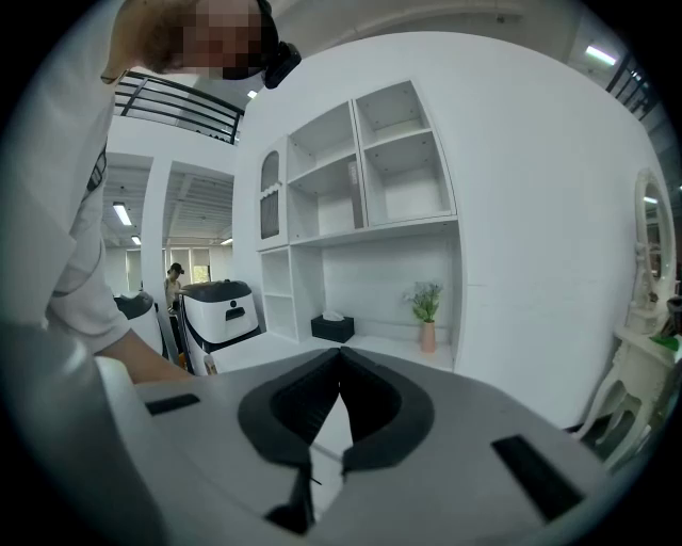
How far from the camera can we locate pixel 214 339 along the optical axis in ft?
2.897

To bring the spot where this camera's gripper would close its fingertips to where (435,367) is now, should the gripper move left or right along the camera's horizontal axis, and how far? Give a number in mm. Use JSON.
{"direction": "right", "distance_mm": 345}

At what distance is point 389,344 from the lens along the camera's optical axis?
0.688 m

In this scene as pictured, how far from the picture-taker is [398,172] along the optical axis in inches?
26.00

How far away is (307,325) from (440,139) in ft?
3.192

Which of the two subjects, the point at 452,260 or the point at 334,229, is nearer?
the point at 452,260

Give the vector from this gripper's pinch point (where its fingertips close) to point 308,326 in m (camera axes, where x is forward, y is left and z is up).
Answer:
(0.720, 0.163, -0.243)

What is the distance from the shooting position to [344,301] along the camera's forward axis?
890 mm

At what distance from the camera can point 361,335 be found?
822 mm

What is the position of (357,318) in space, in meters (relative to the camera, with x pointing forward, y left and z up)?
(0.855, -0.094, -0.255)

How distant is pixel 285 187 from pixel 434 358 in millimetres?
1005

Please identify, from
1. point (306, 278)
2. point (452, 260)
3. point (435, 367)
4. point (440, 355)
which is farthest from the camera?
point (306, 278)

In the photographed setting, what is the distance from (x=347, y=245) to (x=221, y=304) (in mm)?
940

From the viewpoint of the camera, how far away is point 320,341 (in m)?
0.778

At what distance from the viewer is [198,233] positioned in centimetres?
401.4

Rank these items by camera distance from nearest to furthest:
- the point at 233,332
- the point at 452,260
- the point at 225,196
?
the point at 452,260 → the point at 233,332 → the point at 225,196

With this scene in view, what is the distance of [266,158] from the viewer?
801 mm

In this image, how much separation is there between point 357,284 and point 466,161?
0.773 m

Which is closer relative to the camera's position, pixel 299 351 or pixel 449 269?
pixel 449 269

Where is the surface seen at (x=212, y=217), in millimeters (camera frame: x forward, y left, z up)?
(3097, 3003, 1285)

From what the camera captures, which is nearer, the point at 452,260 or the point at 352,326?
the point at 452,260

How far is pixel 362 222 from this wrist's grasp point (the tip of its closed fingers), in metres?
0.504

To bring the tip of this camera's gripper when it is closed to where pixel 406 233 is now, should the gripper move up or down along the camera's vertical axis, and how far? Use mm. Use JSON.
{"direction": "up", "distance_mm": 205}

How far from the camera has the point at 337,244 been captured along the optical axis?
0.861m

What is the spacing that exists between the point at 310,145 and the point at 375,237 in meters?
0.703

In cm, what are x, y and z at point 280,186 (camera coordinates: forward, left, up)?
(73.6, 30.2, 43.5)

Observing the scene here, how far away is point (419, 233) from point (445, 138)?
1.565ft
